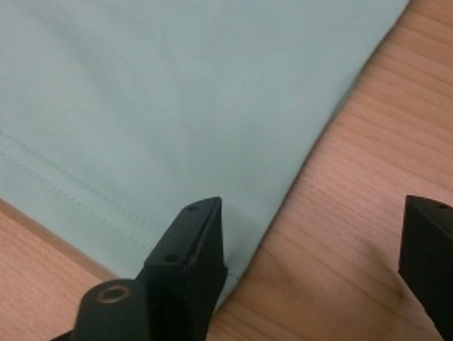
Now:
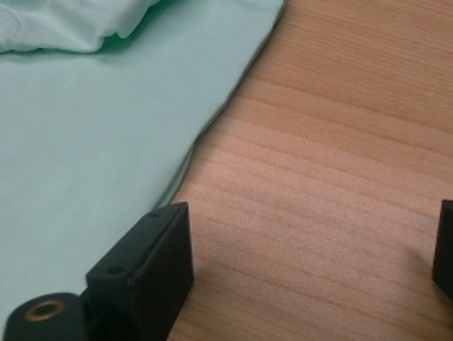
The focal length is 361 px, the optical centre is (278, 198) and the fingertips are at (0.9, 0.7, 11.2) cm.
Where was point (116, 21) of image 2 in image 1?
out of view
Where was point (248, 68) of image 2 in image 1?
[410, 2]
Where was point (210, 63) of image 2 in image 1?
out of view
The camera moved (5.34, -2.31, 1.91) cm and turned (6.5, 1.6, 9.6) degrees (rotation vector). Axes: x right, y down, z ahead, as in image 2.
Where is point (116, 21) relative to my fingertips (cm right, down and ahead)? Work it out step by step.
In image 1: out of view, so can't triangulate
Depth by eye ≈ 15.5 cm
Right of the camera = (x - centre x) × depth / focal length = (116 - 278) × 15.5 / 361 = -7.0 cm
Down from the camera = (y - centre y) × depth / focal length = (21 - 198) × 15.5 / 361 = -7.6 cm
Offset = (right, down, depth) - fingertips = (-7.0, -7.6, 15.5) - (0.9, 0.7, 11.2) = (-7.9, -8.3, 4.3) cm
Between the fingers? no
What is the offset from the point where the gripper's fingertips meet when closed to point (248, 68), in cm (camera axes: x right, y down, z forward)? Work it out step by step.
In image 1: (410, 2)
Lens distortion: small
Corrected for the turn = (410, 2) rotated by (-6.5, -1.6, -9.6) degrees = (363, 37)
Parallax in x = 363 - 248 = 115 px
Pixels from centre = 363 - 278 = 85 px
Depth = (focal length × move right - pixels from centre × move ahead) / parallax = (361 × 5.34 - 85 × 1.91) / 115 = (1927.74 - 162.35) / 115 = 1765.39 / 115 = 15.4 cm
Right of the camera = (x - centre x) × depth / focal length = (248 - 278) × 15.4 / 361 = -1.3 cm
Down from the camera = (y - centre y) × depth / focal length = (68 - 198) × 15.4 / 361 = -5.5 cm
Offset = (right, down, depth) - fingertips = (-1.3, -5.5, 15.4) - (0.9, 0.7, 11.2) = (-2.2, -6.2, 4.2) cm
Between the fingers? no
